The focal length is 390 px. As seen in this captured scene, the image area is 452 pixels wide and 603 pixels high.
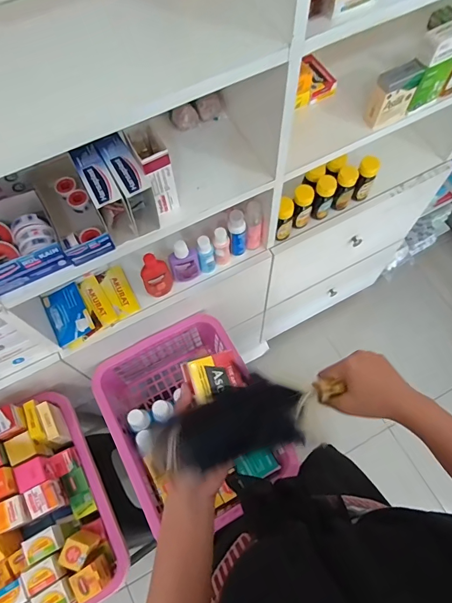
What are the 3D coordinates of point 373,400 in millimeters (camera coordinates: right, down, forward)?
(171, 115, 445)

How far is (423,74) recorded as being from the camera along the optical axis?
648 millimetres

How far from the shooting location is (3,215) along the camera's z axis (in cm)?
60.5

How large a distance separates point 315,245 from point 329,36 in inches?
20.58

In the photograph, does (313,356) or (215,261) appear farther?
(313,356)

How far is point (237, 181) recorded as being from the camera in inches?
26.58

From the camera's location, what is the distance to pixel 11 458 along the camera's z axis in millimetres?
709

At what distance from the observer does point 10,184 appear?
63.6 centimetres

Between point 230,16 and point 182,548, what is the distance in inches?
24.61

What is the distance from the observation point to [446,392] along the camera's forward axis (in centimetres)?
158.7

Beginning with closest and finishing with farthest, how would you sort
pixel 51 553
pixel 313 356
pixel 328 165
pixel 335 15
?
1. pixel 335 15
2. pixel 51 553
3. pixel 328 165
4. pixel 313 356

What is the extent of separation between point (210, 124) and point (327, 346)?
96.7 cm

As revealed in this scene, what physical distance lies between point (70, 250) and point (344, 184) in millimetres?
560

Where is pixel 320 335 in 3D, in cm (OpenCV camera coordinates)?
(34.9, 12.6, 143.3)

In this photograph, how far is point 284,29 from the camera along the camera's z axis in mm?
469

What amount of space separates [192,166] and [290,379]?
3.245ft

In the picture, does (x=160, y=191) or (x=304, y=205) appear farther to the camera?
(x=304, y=205)

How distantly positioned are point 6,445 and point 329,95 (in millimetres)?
873

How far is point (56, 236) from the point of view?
578 millimetres

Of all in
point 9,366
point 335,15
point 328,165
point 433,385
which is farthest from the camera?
point 433,385

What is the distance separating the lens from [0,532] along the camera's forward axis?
0.658 m

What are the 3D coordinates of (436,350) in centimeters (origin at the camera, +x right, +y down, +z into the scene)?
(87.0, 20.5, 158.9)
